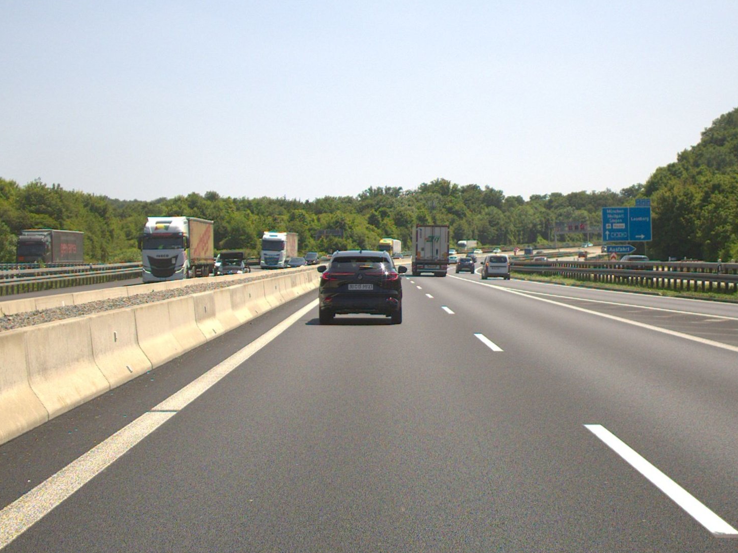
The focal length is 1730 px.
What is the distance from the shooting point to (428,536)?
9.27 meters

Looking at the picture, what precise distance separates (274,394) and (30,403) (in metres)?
4.15

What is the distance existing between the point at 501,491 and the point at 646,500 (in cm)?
93

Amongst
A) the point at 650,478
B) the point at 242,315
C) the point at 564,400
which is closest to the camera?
the point at 650,478

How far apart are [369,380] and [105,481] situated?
8823mm

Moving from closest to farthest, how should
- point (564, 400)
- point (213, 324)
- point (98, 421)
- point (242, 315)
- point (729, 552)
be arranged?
point (729, 552), point (98, 421), point (564, 400), point (213, 324), point (242, 315)

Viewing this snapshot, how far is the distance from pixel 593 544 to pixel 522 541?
0.45m

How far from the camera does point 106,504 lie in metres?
10.4

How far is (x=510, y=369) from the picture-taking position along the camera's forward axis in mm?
22141

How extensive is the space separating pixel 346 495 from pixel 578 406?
6.51 metres

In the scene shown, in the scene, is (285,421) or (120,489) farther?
(285,421)

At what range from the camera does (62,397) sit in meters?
15.8

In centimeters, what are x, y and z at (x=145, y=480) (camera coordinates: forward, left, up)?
(1149, 148, -135)

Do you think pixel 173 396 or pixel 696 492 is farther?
pixel 173 396

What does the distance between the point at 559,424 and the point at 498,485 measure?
158 inches

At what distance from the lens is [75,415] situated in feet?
51.7

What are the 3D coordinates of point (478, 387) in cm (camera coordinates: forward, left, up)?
(1924, -122, -123)

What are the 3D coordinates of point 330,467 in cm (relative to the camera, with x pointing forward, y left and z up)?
(1229, 27, -134)

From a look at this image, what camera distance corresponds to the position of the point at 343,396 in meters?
18.1

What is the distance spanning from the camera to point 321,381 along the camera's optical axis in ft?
65.3

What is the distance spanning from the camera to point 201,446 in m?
13.3

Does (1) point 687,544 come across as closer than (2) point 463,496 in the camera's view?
Yes

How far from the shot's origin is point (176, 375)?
67.8ft
